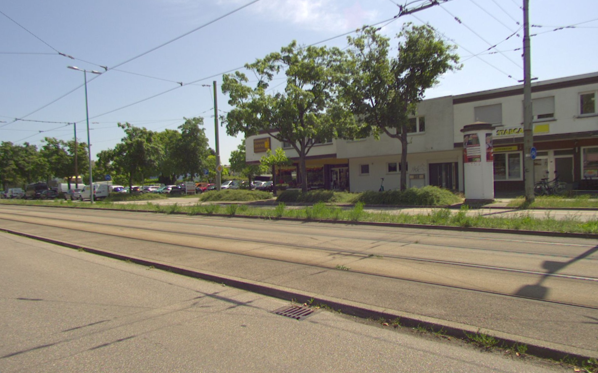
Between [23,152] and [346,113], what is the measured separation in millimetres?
70128

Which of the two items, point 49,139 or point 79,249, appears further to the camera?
point 49,139

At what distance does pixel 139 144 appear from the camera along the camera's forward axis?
42.5m

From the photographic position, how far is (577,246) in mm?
7577

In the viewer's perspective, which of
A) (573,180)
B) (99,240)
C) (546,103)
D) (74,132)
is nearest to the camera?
(99,240)

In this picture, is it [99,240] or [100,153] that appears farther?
[100,153]

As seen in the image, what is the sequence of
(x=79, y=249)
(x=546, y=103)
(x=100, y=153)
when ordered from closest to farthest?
(x=79, y=249)
(x=546, y=103)
(x=100, y=153)

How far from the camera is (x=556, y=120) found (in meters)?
23.3

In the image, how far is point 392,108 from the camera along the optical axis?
21.7 metres

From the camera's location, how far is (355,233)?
35.1 ft

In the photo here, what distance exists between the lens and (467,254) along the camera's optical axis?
7210 mm

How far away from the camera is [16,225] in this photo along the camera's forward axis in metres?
17.1

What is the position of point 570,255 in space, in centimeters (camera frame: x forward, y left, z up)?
(692, -488, -120)

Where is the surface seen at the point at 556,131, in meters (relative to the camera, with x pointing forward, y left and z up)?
(23.35, -15.65, 3.24)

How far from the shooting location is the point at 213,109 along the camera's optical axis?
34282 mm

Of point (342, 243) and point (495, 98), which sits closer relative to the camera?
point (342, 243)

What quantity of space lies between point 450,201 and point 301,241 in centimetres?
1344

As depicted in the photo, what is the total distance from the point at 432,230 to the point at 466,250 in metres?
2.95

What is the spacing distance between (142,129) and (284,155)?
68.1 feet

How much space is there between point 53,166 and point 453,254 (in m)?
66.8

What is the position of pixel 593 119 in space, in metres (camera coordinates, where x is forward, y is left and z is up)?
(22.22, -16.99, 3.75)

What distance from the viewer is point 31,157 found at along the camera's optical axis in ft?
227

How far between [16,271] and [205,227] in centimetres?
662
